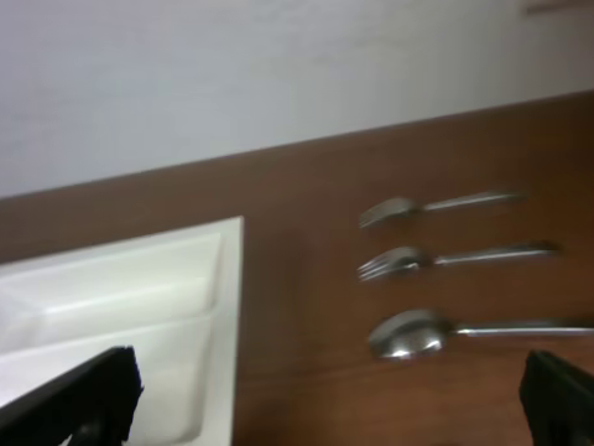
Looking at this photo, what's the depth of the spot at [8, 273] in m? Format: JSON
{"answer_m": 0.416}
Tell me the distance between the spot at [51, 19] and the spot at [285, 236]. Answer in m. Format: JSON
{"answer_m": 0.413}
What's the spatial distance between the spot at [8, 273] and the spot at [17, 288] in m? Format: JSON
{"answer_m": 0.017}
